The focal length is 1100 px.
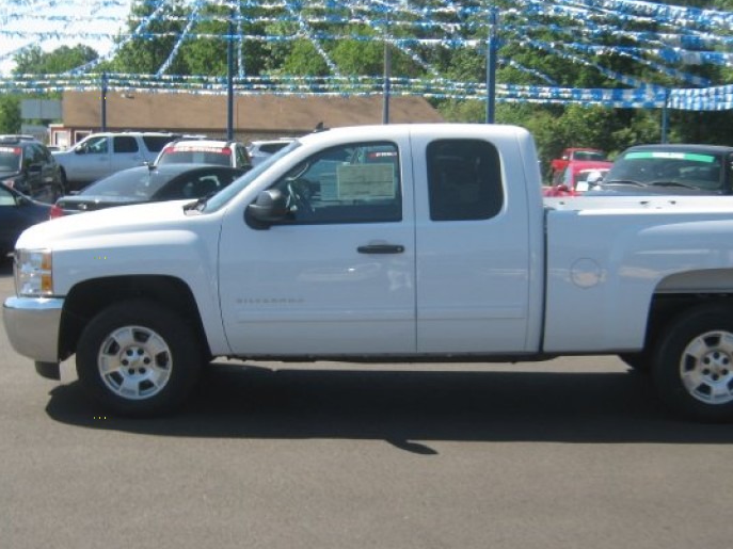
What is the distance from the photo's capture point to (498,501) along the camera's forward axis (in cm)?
593

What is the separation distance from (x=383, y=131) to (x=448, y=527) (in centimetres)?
298

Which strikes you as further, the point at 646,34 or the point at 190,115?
the point at 190,115

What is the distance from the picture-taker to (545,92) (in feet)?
118

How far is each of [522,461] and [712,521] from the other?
137 centimetres

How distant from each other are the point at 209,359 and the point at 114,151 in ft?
97.5

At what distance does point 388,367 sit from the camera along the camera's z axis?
9.50m

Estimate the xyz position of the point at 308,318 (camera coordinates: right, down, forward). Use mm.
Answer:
(-382, 292, 7341)

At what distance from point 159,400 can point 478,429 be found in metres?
2.18

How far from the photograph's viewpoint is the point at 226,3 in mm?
26477

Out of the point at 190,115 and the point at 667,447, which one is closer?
the point at 667,447

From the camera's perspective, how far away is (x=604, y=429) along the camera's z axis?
7463 mm

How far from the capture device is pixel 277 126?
5634 centimetres

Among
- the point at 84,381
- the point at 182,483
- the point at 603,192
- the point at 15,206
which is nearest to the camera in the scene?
the point at 182,483

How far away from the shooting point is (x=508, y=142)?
294 inches

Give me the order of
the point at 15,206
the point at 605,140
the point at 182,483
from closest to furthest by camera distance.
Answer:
the point at 182,483, the point at 15,206, the point at 605,140

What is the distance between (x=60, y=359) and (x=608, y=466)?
3.81 m

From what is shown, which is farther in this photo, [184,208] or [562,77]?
[562,77]

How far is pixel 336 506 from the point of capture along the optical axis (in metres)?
5.85

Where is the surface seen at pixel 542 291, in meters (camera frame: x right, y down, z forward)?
(1.18, 0.11, 7.29)

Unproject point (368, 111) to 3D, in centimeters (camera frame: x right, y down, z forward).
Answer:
(12, -833, 5626)

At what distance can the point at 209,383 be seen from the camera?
28.9 ft

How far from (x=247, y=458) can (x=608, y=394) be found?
3.18 m
